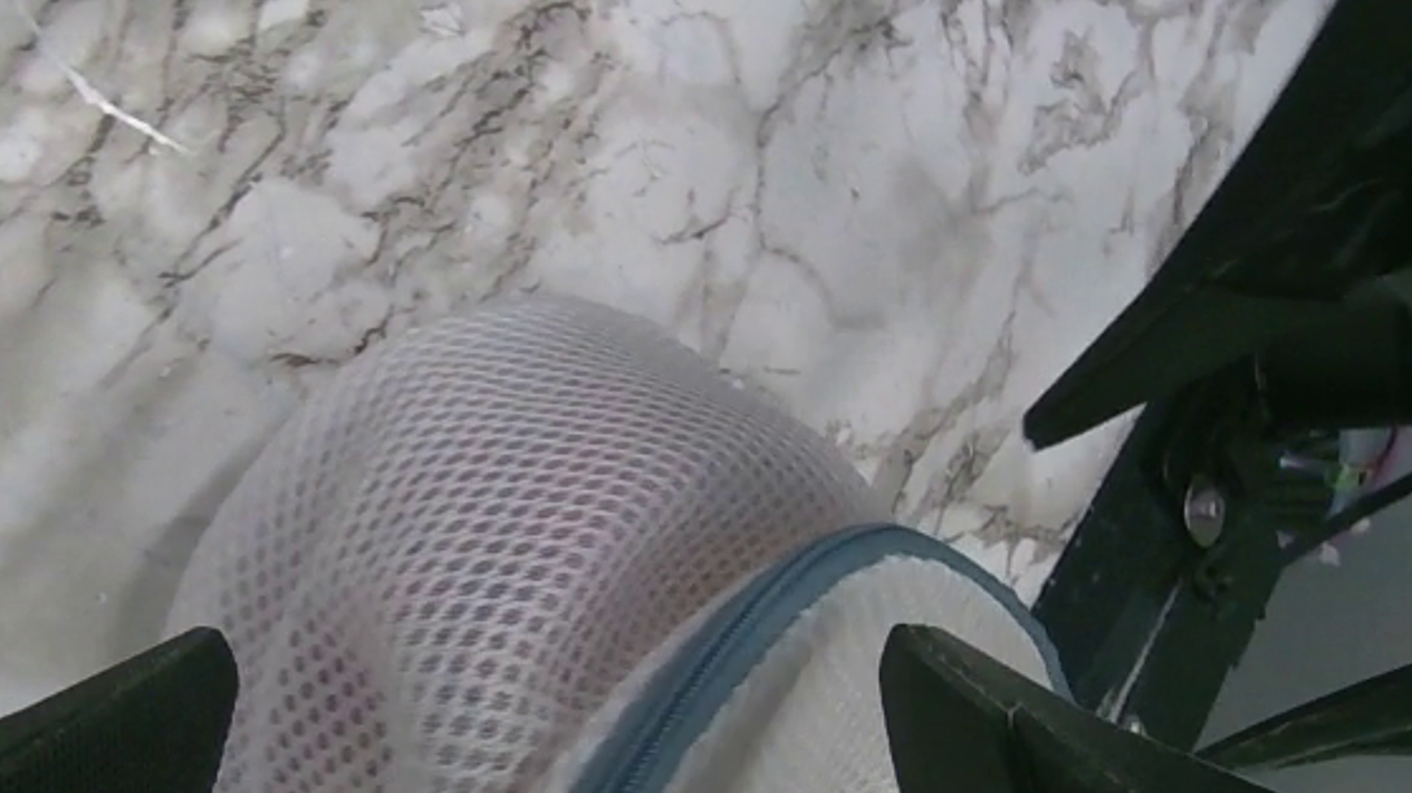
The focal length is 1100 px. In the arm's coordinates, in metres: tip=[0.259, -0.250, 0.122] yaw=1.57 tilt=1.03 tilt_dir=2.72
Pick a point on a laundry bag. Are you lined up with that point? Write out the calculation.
Laundry bag: at (556, 582)
Spot straight below the gripper: (508, 642)
Error right in the image ≈ 0.009 m
Error up in the image ≈ 0.008 m
Image right, in the arm's axes = (cos(yaw), sin(yaw)) = (cos(1.57), sin(1.57)) = (0.001, 1.000)
Image up, in the arm's axes = (-sin(yaw), cos(yaw)) = (-1.000, 0.001)
Move = error right · image right + error up · image up = 0.009 · (0.001, 1.000) + 0.008 · (-1.000, 0.001) = (-0.008, 0.009) m
Goal = tip + move = (0.259, -0.250) + (-0.008, 0.009) = (0.251, -0.241) m
Length of the move = √((-0.008)² + 0.009²) = 0.012 m
Lined up (within 0.02 m)? 0.012 < 0.02, so yes
